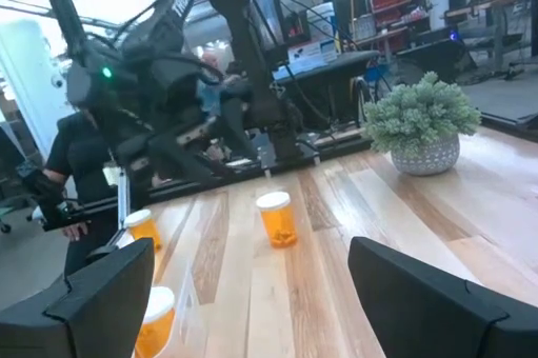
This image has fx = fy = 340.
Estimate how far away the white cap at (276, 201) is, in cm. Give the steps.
True size ≈ 4.5 cm
Endpoints: (257, 201), (290, 201)
Size in pixels = 290 - 257 = 33 px
Depth = focal length · true size / size in pixels = 340 · 4.5 / 33 = 46.4 cm
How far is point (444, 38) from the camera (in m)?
3.98
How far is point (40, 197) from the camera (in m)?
0.84
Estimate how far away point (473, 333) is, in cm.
6.1
